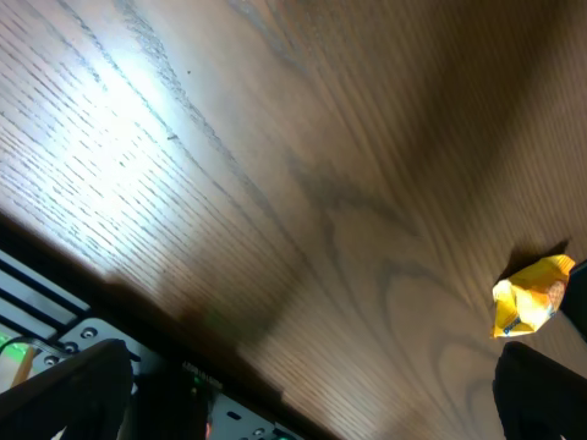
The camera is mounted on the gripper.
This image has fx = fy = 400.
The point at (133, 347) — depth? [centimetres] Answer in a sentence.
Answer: The estimated depth of the point at (133, 347) from the camera is 28.7 centimetres.
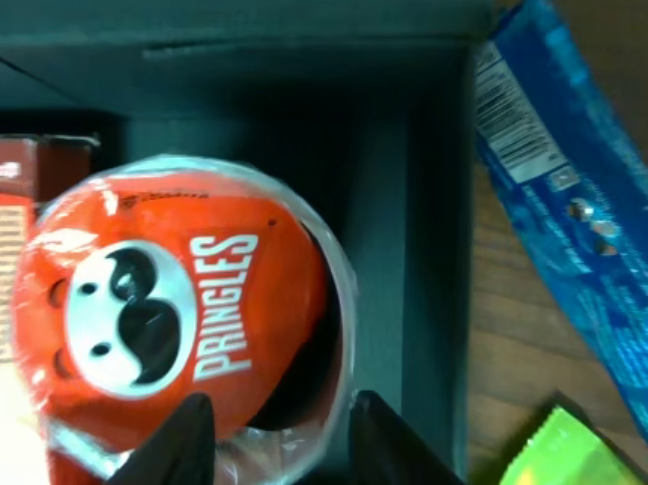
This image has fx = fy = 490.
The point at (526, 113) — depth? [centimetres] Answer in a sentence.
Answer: The estimated depth of the point at (526, 113) from the camera is 15.5 centimetres.
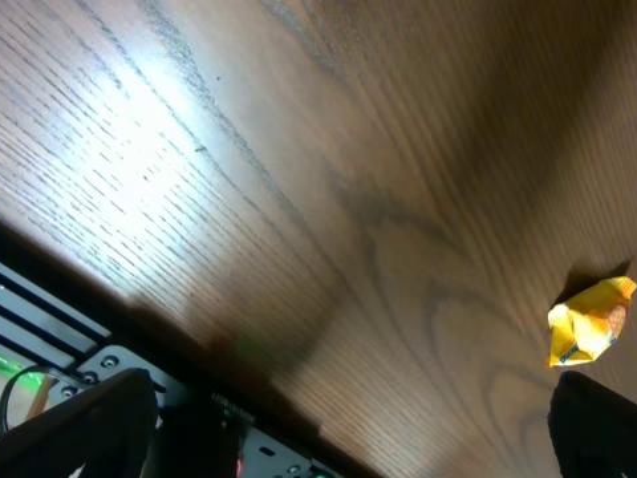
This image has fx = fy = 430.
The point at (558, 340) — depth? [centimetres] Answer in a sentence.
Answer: The estimated depth of the point at (558, 340) from the camera is 34.1 centimetres.
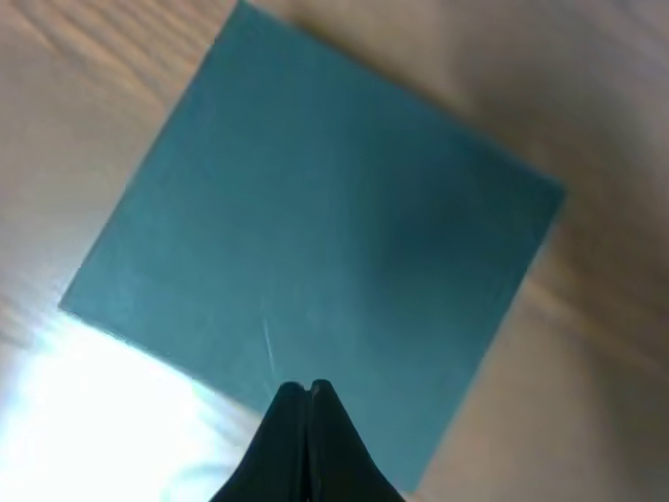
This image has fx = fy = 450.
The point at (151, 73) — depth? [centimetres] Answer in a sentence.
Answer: The estimated depth of the point at (151, 73) from the camera is 30.1 centimetres.
